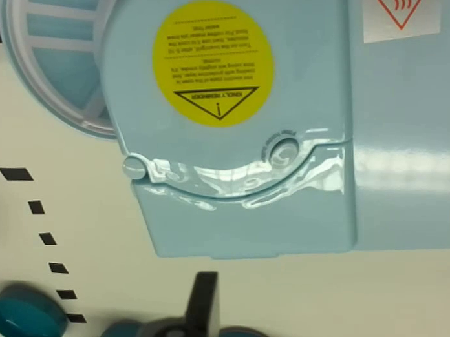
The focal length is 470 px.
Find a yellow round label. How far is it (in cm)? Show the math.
Location: (211, 49)
Edge pixels: (161, 89), (265, 37)
Size in the image = √((265 − 161)² + (89 − 37)²) = 116 px
Real size ≈ 6.4 cm
Depth = focal length × real size / size in the image = 470 × 6.4 / 116 = 25.9 cm
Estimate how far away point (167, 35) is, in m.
0.244
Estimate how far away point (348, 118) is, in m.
0.256
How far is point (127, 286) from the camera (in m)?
0.666
